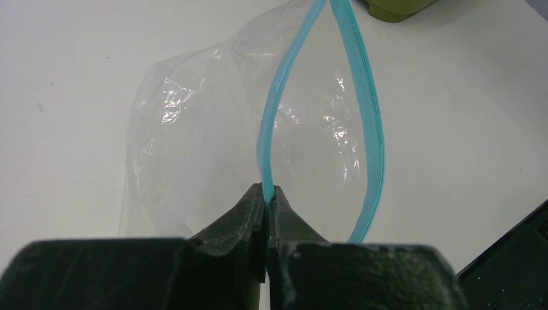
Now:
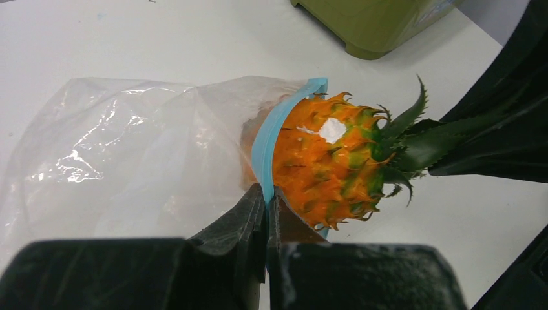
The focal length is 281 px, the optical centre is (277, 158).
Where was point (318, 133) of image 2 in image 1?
moved
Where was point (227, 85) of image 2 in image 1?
[250, 44]
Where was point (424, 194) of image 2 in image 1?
[438, 156]
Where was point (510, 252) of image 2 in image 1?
[518, 214]
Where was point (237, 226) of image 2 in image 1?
on the gripper
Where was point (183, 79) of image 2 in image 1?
[208, 37]
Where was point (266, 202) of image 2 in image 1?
on the gripper
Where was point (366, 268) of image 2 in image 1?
on the gripper
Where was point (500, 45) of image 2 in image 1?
[536, 13]
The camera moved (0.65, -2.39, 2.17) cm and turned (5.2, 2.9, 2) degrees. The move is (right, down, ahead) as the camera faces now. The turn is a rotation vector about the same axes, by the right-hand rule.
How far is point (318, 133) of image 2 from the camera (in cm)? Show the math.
In image 1: it moved, so can't triangulate
Depth ≈ 18.1 cm
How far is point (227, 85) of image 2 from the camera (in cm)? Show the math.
In image 1: (250, 44)
Lens distortion: small
Corrected for the turn = (250, 44) rotated by (-5.2, -2.9, -2) degrees = (233, 73)
Parallax in y = 73 − 85 = -12 px
Pixels from centre = 73 − 158 = -85 px
Depth = (focal length × move down − pixels from centre × move ahead) ÷ parallax = (281 × (-2.39) − (-85) × 2.17) ÷ (-12) = (-671.59 − (-184.45)) ÷ (-12) = -487.14 ÷ (-12) = 40.6 cm
